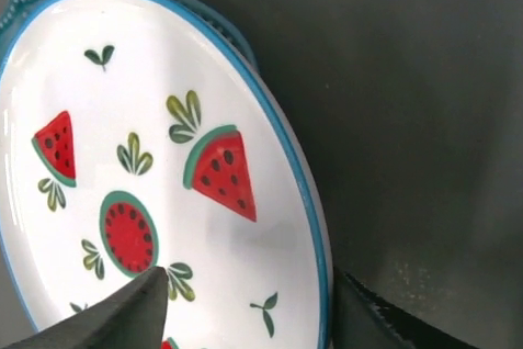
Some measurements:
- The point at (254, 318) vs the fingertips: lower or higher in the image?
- lower
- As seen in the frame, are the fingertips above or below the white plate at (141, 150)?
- below
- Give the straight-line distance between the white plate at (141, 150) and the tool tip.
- 7 cm
